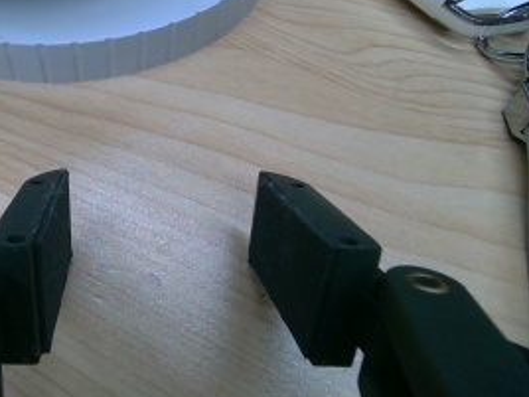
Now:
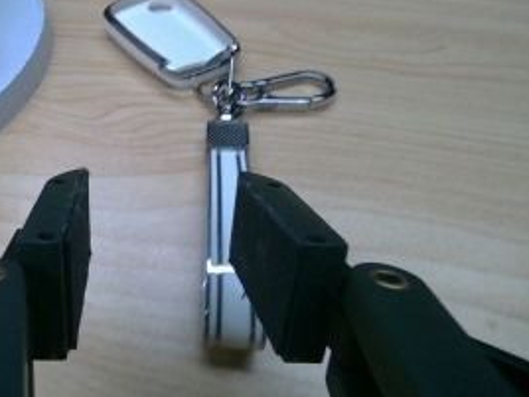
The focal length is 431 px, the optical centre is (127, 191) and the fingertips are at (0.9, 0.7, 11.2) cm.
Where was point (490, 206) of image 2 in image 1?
out of view
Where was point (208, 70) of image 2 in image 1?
[513, 19]
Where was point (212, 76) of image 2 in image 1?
[513, 29]
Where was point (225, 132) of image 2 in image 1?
out of view
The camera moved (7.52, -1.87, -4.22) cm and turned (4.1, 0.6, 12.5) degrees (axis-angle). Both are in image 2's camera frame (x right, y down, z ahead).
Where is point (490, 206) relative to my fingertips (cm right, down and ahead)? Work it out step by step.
Match in image 1: out of view, so can't triangulate
Depth by eye: about 14.9 cm
Right of the camera: about 12.7 cm
Down from the camera: about 0.5 cm
From the fingertips = (right, down, depth) - fingertips = (12.7, 0.5, 14.9) - (0.9, 0.7, 11.2) = (11.8, -0.2, 3.7) cm
If I closed now, would that point be between the fingertips? no
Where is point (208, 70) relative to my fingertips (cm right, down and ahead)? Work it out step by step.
Match in image 1: (513, 19)
Lens distortion: small
Without the rotation = (513, 19) rotated by (-4.1, -0.6, -12.5) degrees = (452, -20)
Shift in x = 452 - 208 = 244 px
Pixels from centre = 452 - 127 = 325 px
Depth = (focal length * move right - pixels from centre * move ahead) / shift = (431 * 7.52 - 325 * (-4.22)) / 244 = (3241.12 - (-1371.5)) / 244 = 4612.62 / 244 = 18.9 cm
Right of the camera = (x - centre x) * depth / focal length = (208 - 127) * 18.9 / 431 = 3.6 cm
Down from the camera = (y - centre y) * depth / focal length = (70 - 191) * 18.9 / 431 = -5.3 cm
From the fingertips = (right, down, depth) - fingertips = (3.6, -5.3, 18.9) - (0.9, 0.7, 11.2) = (2.7, -6.0, 7.7) cm
If I closed now, would that point be between the fingertips? no
